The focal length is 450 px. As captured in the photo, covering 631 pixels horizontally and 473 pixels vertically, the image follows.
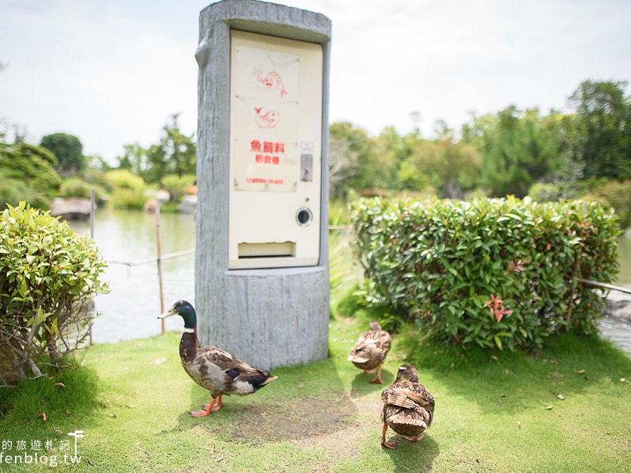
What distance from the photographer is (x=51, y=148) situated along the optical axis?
39676mm

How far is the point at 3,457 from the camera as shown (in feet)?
8.42

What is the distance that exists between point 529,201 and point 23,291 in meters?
4.33

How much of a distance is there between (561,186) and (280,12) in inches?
1011

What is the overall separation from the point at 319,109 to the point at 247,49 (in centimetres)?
86

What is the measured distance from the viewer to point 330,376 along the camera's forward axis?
4039 mm

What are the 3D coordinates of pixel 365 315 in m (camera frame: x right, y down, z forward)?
(0.64, 1.00, 5.69)

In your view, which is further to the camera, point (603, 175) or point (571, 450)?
point (603, 175)

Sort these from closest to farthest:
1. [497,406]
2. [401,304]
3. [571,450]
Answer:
1. [571,450]
2. [497,406]
3. [401,304]

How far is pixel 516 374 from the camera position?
13.1 feet

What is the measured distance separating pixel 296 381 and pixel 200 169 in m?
2.10

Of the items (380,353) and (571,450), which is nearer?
(571,450)

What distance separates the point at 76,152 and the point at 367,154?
2771 centimetres

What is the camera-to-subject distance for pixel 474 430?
3.07 meters

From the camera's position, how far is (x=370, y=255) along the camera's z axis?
18.3 feet

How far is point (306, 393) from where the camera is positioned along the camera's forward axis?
3.67 metres

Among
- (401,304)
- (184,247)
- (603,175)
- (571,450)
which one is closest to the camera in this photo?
(571,450)

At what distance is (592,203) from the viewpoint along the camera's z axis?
15.0ft

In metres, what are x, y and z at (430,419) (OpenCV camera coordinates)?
(0.72, 1.15, 2.82)

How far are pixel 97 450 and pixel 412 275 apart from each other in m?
3.03

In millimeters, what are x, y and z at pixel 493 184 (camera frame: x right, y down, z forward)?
(11733, -3464, 29778)

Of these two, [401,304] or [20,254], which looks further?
[401,304]

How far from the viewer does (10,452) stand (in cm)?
261
